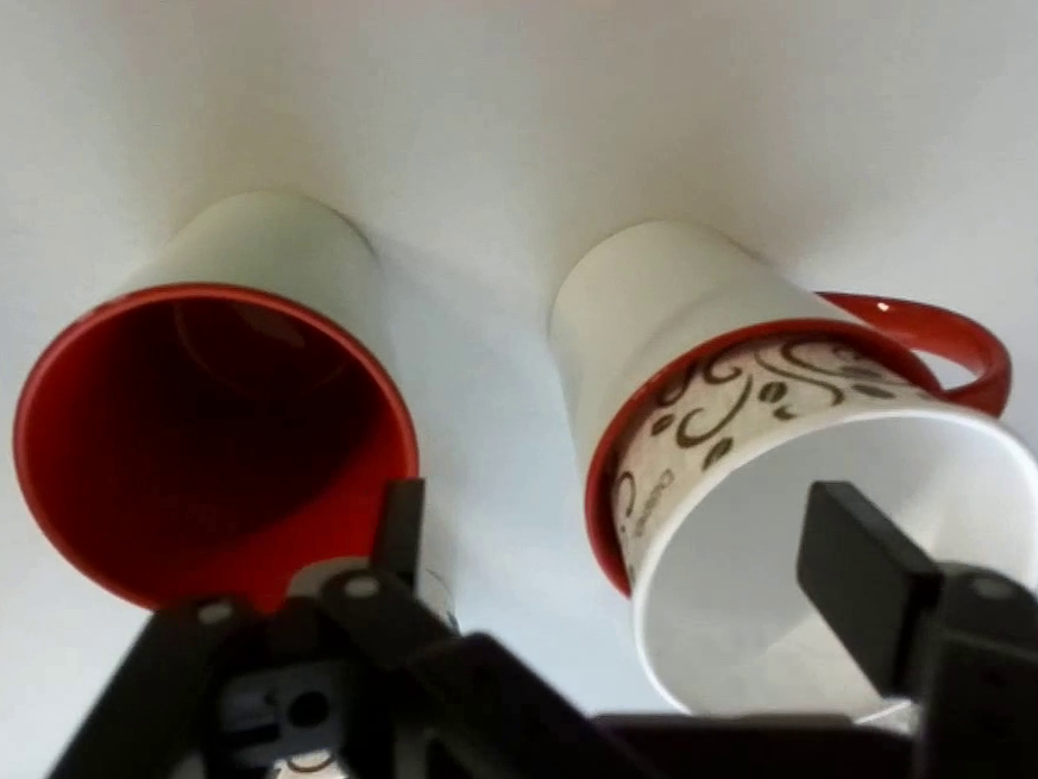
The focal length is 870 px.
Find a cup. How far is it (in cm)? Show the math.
Location: (748, 384)
Edges: (583, 503), (999, 423)
Size in the image = sqrt((999 - 583)**2 + (503 - 423)**2) = 424 px
Physical size ~ 8.4 cm
Distance from the camera = focal length * physical size / size in the image = 870 * 8.4 / 424 = 17.2 cm
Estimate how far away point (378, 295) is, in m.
0.275
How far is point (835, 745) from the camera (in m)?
0.093
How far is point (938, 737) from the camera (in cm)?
8.3
